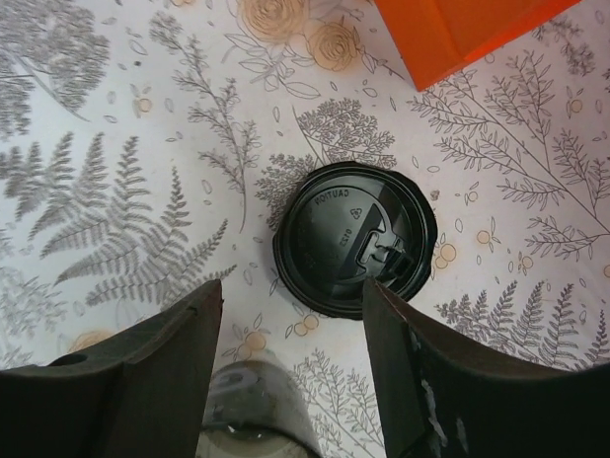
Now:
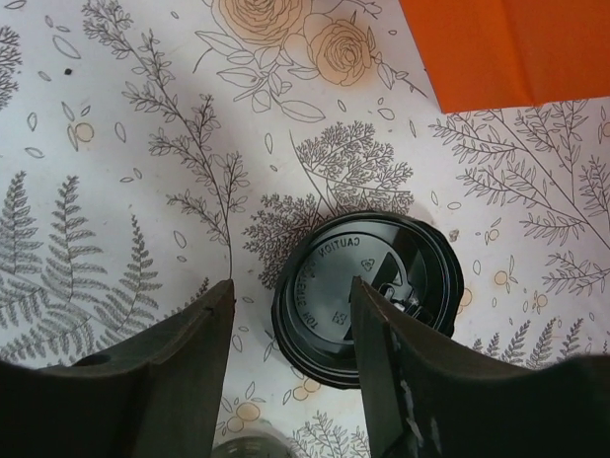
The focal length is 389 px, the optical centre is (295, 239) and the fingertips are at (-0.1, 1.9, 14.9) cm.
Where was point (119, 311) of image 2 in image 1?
[159, 242]
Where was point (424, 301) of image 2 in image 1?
[411, 252]
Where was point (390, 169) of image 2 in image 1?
[375, 136]
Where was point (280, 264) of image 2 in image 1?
[284, 211]
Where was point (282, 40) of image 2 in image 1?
[287, 39]
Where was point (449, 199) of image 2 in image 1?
[428, 163]
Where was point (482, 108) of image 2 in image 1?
[441, 79]
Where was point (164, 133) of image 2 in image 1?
[199, 106]
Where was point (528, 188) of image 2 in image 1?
[502, 156]
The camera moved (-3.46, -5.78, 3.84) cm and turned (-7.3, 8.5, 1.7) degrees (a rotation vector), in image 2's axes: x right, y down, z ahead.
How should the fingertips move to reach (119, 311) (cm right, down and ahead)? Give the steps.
In image 1: (159, 242)
Lens distortion: small
With the camera's turn undone = (159, 242) rotated by (7.3, -8.5, -1.7) degrees = (88, 196)
Disparity in y = 196 - 311 = -115 px
Pixels from centre = 196 - 239 = -43 px
Depth = (focal length * move down - pixels from centre * move ahead) / disparity = (389 * (-5.78) - (-43) * 3.84) / (-115) = (-2248.42 - (-165.12)) / (-115) = -2083.3 / (-115) = 18.1 cm
Right of the camera = (x - centre x) * depth / focal length = (119 - 295) * 18.1 / 389 = -8.2 cm
Down from the camera = (y - centre y) * depth / focal length = (311 - 239) * 18.1 / 389 = 3.4 cm
From the fingertips = (right, down, depth) - fingertips = (-8.2, 3.4, 18.1) - (-0.1, 1.9, 14.9) = (-8.1, 1.5, 3.2) cm
If I closed now, would that point be between the fingertips? no
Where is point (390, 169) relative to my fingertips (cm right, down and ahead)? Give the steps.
In image 1: (375, 136)
Lens distortion: small
With the camera's turn undone = (375, 136) rotated by (7.3, -8.5, -1.7) degrees = (314, 82)
Disparity in y = 82 - 169 = -87 px
Pixels from centre = 82 - 239 = -157 px
Depth = (focal length * move down - pixels from centre * move ahead) / disparity = (389 * (-5.78) - (-157) * 3.84) / (-87) = (-2248.42 - (-602.88)) / (-87) = -1645.54 / (-87) = 18.9 cm
Right of the camera = (x - centre x) * depth / focal length = (390 - 295) * 18.9 / 389 = 4.6 cm
Down from the camera = (y - centre y) * depth / focal length = (169 - 239) * 18.9 / 389 = -3.4 cm
From the fingertips = (right, down, depth) - fingertips = (4.6, -3.4, 18.9) - (-0.1, 1.9, 14.9) = (4.7, -5.3, 4.0) cm
If I closed now, would that point be between the fingertips? no
